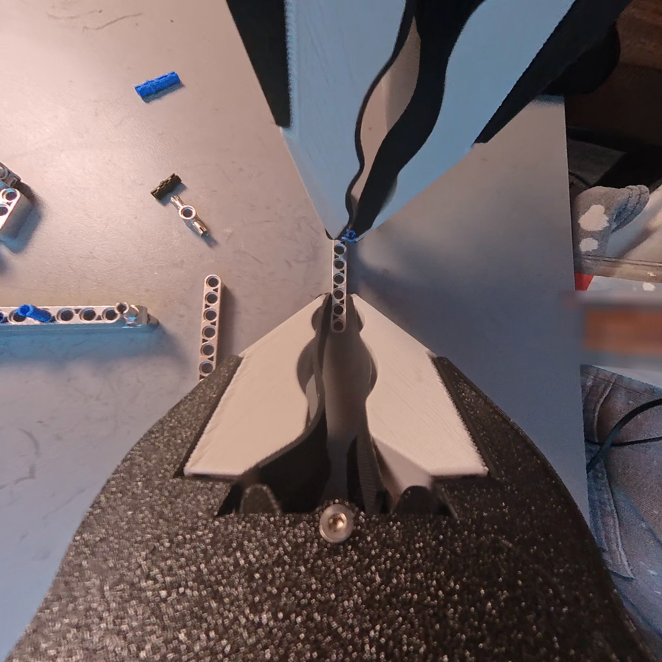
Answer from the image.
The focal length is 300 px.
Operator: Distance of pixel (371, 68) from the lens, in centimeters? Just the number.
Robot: 7.2
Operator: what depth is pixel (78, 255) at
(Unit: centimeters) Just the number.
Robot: 14.7
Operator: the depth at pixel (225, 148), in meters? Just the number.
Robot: 0.169
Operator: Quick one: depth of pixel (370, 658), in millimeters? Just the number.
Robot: 39
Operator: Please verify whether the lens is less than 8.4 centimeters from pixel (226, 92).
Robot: nope
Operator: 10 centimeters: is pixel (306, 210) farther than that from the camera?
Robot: yep
